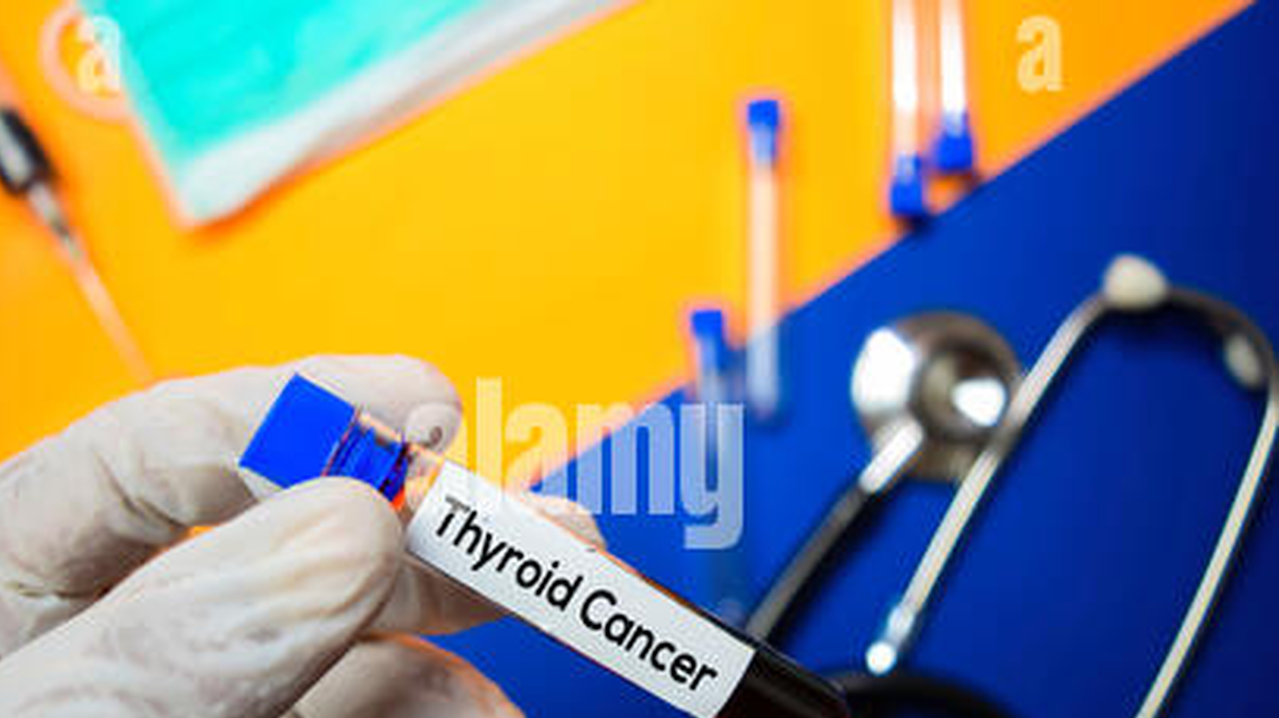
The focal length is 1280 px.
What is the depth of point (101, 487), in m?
0.19
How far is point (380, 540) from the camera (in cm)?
15.8
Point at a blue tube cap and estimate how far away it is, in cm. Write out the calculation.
Pixel: (324, 443)
Edge pixels: (261, 427), (405, 462)
Span in pixels = √((405 - 261)² + (462 - 427)²) = 148 px
Real span ≈ 1.9 cm
Depth = focal length × real span / span in pixels = 1280 × 1.9 / 148 = 16.4 cm
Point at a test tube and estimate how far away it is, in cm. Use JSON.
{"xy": [556, 578], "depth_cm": 16.3}
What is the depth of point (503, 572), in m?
0.16
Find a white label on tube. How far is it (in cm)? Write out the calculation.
Pixel: (575, 594)
Edge pixels: (424, 500), (735, 688)
Span in pixels = √((735 - 424)² + (688 - 500)²) = 363 px
Real span ≈ 4.7 cm
Depth = focal length × real span / span in pixels = 1280 × 4.7 / 363 = 16.6 cm
